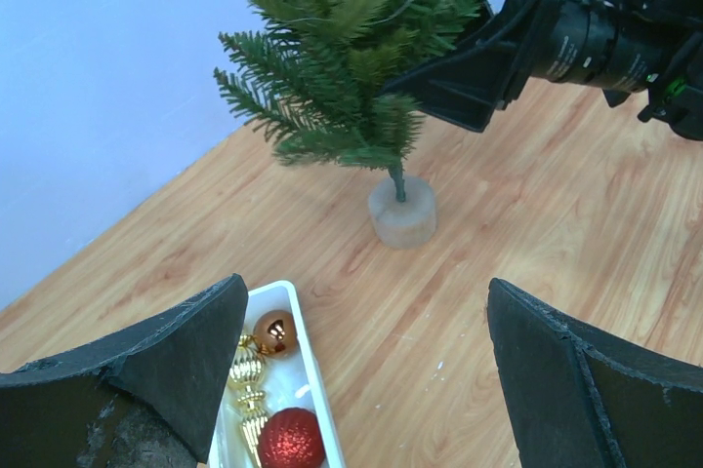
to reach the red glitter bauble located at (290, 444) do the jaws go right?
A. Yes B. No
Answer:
B
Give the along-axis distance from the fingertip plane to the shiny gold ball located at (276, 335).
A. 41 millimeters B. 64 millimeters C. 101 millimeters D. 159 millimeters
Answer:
C
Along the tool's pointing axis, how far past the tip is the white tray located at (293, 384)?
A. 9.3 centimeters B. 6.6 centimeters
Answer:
B
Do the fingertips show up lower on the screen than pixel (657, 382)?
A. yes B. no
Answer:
B
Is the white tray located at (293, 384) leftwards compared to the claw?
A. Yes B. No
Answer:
A
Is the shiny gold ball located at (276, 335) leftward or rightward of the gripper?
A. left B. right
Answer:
A
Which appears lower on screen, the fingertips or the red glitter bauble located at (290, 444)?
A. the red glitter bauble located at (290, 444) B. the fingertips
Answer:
A
